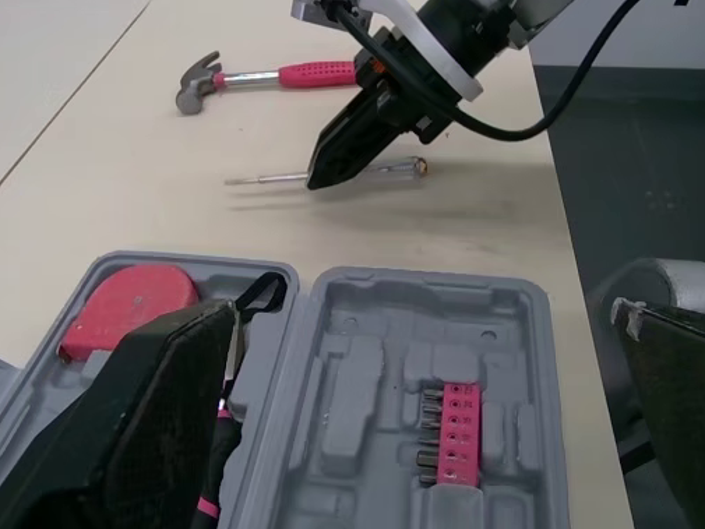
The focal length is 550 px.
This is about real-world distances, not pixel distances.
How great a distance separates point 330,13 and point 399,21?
3.6 cm

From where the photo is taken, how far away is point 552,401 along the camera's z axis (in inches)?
9.40

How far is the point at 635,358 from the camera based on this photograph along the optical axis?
0.309 ft

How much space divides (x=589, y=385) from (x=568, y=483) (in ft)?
0.165

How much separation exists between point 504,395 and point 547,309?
1.99 inches

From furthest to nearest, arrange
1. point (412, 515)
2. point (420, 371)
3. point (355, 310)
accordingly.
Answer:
point (355, 310), point (420, 371), point (412, 515)

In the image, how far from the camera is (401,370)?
0.260 m

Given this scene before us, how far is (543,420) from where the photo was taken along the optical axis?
23.3 centimetres

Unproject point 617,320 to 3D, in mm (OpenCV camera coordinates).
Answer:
(49, 10, 100)

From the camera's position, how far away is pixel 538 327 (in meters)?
0.261

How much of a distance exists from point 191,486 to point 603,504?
203 millimetres

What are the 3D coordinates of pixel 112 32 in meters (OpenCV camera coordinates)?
(-0.235, -0.228, 0.554)

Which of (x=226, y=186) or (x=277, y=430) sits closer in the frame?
(x=277, y=430)

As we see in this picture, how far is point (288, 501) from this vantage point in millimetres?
222

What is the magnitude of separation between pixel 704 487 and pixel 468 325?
0.206 metres

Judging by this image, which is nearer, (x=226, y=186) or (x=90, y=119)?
(x=226, y=186)

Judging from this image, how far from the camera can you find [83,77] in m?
0.500

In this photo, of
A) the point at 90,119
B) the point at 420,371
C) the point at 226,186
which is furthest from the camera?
the point at 90,119

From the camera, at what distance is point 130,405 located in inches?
2.52

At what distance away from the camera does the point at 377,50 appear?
0.281 metres

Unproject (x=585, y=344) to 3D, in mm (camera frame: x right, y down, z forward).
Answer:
(118, 40, 274)

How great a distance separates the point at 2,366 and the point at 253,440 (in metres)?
0.125

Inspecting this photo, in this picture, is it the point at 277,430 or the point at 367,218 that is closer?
the point at 277,430
